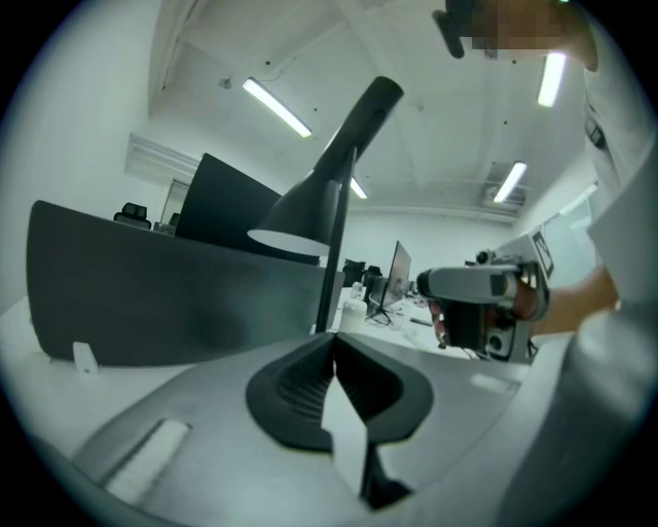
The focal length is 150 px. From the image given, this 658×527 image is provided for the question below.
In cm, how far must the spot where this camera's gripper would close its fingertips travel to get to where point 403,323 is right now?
96.5

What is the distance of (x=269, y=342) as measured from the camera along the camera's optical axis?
1.266ft

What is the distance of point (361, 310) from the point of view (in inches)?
18.39

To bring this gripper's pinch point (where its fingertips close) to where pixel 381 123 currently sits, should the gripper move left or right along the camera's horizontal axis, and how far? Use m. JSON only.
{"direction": "right", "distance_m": 0.056}

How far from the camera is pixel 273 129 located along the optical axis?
2467 millimetres

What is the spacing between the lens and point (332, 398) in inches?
10.48

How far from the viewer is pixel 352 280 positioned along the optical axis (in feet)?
8.068

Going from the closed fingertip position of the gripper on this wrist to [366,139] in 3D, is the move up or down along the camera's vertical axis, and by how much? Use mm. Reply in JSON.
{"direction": "up", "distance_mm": 203}

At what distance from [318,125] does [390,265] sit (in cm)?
373.7

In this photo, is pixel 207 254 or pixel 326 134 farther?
pixel 326 134

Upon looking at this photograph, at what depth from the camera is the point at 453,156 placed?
2.220 meters

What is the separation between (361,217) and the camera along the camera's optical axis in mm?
4778

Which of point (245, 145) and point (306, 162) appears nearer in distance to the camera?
point (245, 145)

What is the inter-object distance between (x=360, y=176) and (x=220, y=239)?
427.5 centimetres

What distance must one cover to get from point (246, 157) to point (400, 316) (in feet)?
12.083

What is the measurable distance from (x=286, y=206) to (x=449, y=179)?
14.188 feet

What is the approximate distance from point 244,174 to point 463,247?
4.651m

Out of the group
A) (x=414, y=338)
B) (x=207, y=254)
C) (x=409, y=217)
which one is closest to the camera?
(x=207, y=254)

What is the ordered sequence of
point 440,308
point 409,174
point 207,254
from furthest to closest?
point 409,174
point 207,254
point 440,308

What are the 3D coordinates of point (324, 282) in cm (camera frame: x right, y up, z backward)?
(-0.6, -2.3, -15.2)

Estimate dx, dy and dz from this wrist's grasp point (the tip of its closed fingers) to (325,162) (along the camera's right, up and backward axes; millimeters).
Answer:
(-15, 180, -73)

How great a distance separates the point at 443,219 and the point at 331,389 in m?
4.701

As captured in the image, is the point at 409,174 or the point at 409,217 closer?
the point at 409,174

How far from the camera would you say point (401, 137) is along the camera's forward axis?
7.485 feet

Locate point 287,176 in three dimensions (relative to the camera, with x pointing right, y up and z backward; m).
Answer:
(-1.066, 2.050, -3.501)

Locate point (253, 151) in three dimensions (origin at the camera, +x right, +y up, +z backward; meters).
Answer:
(-1.616, 2.258, -2.675)

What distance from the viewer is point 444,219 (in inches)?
140.57
